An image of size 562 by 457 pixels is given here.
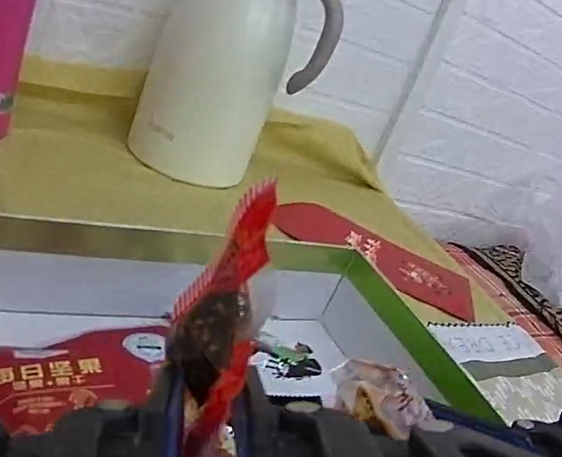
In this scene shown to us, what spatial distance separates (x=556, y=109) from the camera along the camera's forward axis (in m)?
1.009

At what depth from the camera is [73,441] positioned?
87mm

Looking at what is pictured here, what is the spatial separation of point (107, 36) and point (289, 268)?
1.166 ft

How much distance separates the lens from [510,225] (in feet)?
3.659

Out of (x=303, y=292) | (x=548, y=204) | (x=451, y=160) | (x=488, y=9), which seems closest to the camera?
(x=303, y=292)

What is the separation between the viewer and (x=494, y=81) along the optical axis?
0.900 metres

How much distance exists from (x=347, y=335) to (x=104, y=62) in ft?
1.303

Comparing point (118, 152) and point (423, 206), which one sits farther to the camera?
point (423, 206)

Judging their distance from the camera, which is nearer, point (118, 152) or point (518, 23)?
point (118, 152)

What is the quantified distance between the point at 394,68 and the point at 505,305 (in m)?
0.375

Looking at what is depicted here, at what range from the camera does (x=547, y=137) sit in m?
1.039

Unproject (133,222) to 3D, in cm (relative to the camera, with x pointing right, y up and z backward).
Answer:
(-12.4, 0.5, -50.9)

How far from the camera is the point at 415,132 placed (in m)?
0.882

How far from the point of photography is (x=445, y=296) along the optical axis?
23.88 inches

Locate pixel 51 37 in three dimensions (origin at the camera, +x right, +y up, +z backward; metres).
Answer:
(-0.236, 0.201, -0.586)

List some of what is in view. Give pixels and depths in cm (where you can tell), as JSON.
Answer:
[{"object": "red snack packet", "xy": [228, 308]}, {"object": "open green box", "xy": [397, 317], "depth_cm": 40.8}, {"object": "cream thermos jug", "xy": [223, 62], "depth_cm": 56.7}]

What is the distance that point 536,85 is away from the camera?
0.951m

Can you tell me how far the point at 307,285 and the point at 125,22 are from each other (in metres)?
0.362
